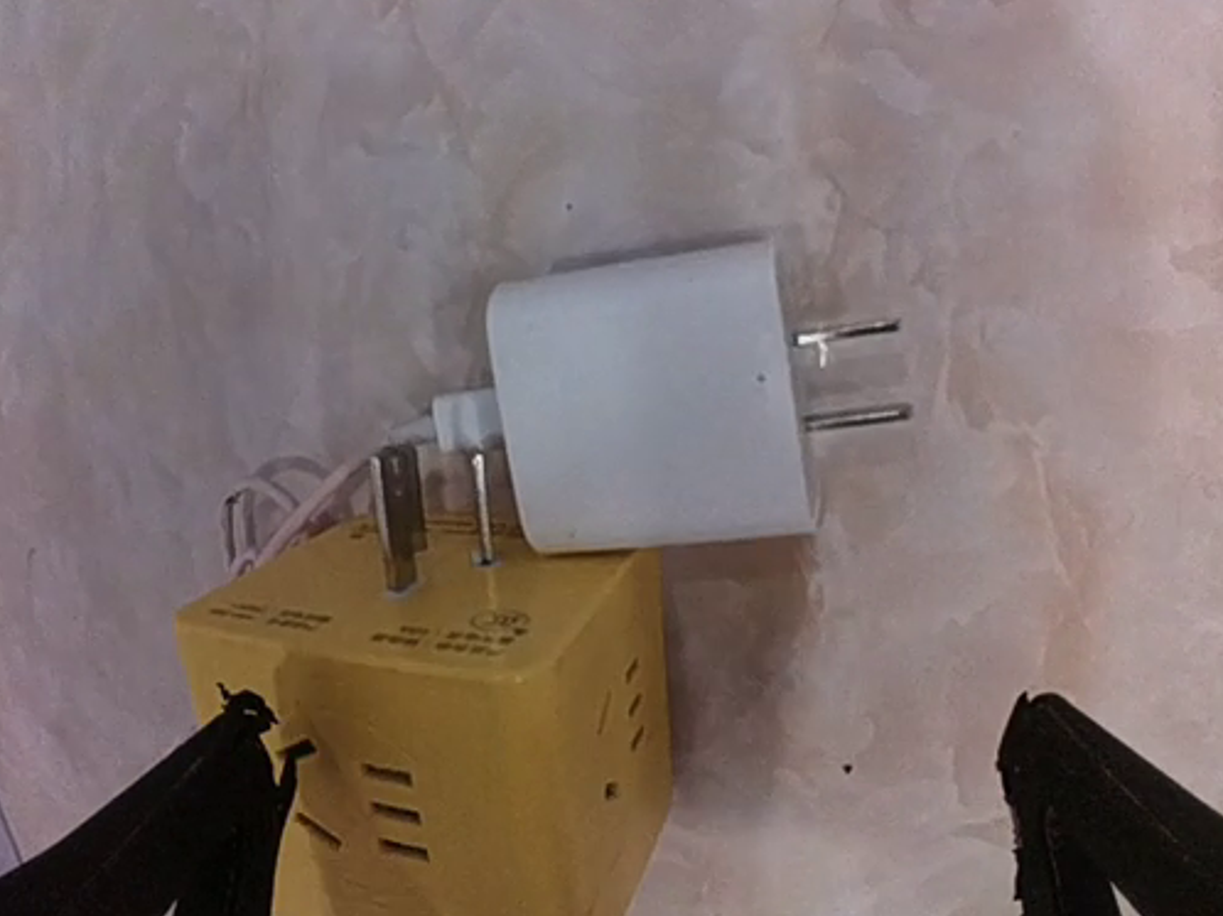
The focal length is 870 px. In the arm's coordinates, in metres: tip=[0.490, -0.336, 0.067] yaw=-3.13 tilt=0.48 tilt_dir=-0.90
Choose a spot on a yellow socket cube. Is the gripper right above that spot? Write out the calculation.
Yellow socket cube: pixel (455, 728)
Where the gripper would land: (728, 597)
Offset right in the image ≈ -0.021 m
Offset up in the image ≈ 0.003 m
Image right, in the arm's axes = (cos(yaw), sin(yaw)) = (cos(-3.13), sin(-3.13)) = (-1.000, -0.012)
Image up, in the arm's axes = (-sin(yaw), cos(yaw)) = (0.012, -1.000)
Move = offset right × image right + offset up × image up = -0.021 × (-1.000, -0.012) + 0.003 × (0.012, -1.000) = (0.021, -0.003) m
Goal = tip + move = (0.490, -0.336) + (0.021, -0.003) = (0.511, -0.339) m
Length of the move = √(0.021² + (-0.003)²) = 0.021 m
Lined up (within 0.02 m)? 0.021 ≥ 0.02, so no
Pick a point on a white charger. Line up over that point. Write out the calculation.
White charger: pixel (649, 391)
Where the gripper would land: (728, 597)
Offset right in the image ≈ -0.006 m
Offset up in the image ≈ 0.040 m
Image right, in the arm's axes = (cos(yaw), sin(yaw)) = (cos(-3.13), sin(-3.13)) = (-1.000, -0.012)
Image up, in the arm's axes = (-sin(yaw), cos(yaw)) = (0.012, -1.000)
Move = offset right × image right + offset up × image up = -0.006 × (-1.000, -0.012) + 0.040 × (0.012, -1.000) = (0.006, -0.040) m
Goal = tip + move = (0.490, -0.336) + (0.006, -0.040) = (0.496, -0.376) m
Length of the move = √(0.006² + (-0.040)²) = 0.040 m
Lined up already (within 0.02 m)? 0.040 ≥ 0.02, so no
